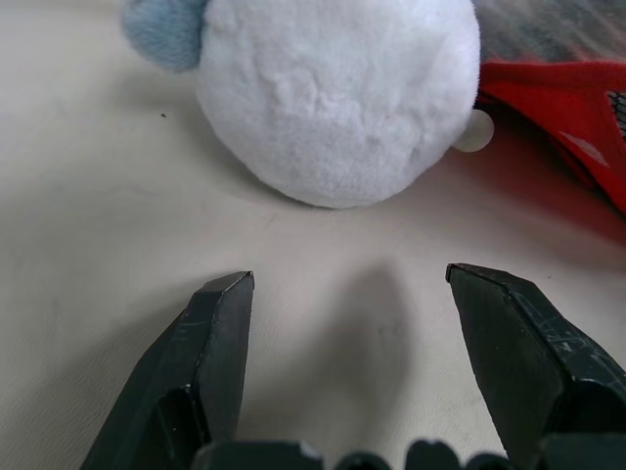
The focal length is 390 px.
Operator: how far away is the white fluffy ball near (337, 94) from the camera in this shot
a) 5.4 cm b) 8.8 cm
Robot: b)
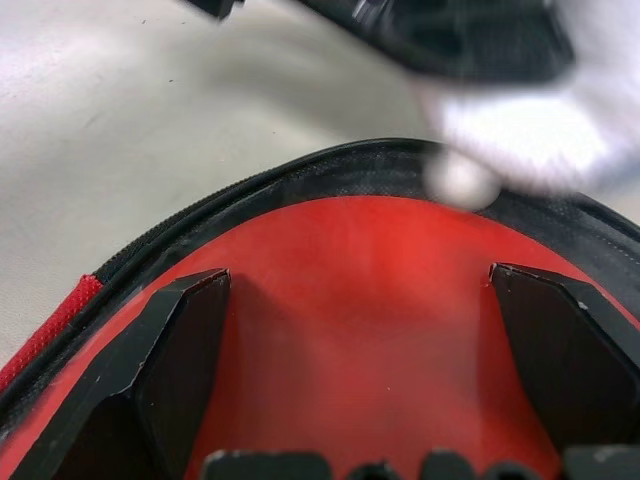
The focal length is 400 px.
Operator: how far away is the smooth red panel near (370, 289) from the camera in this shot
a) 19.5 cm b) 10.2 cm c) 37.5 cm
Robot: b)
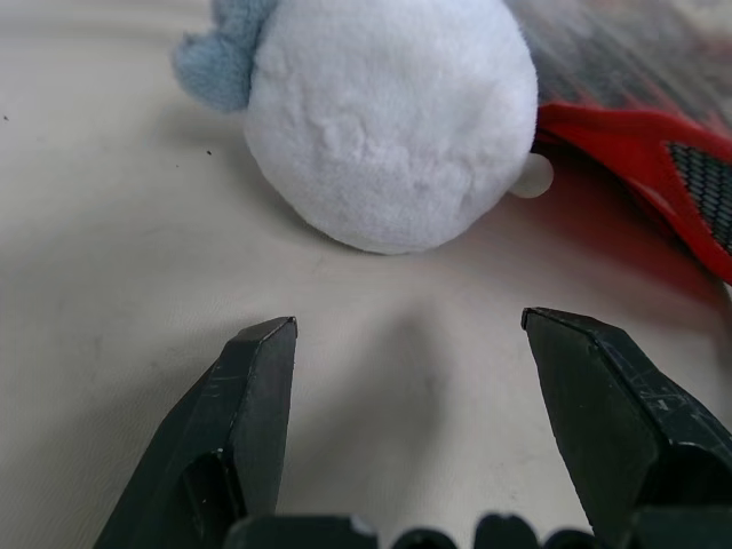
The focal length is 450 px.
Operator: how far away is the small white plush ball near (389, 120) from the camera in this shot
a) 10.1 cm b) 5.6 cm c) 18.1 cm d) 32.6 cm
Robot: a)
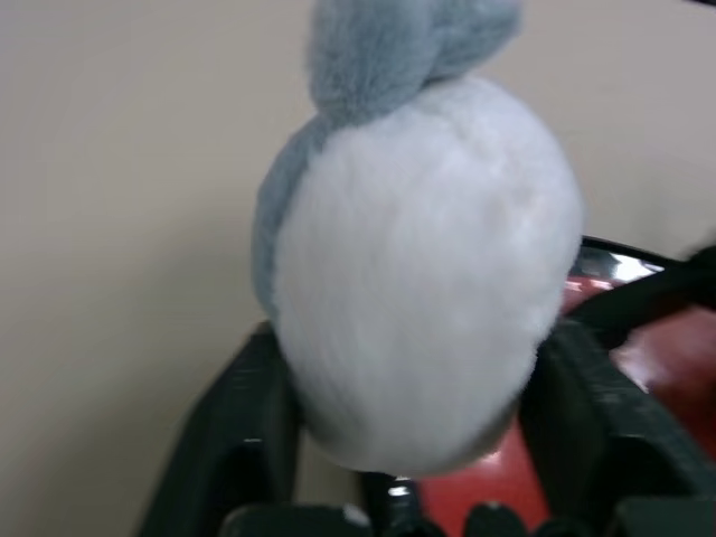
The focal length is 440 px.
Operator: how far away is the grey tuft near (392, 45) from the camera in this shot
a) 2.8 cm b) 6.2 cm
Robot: b)
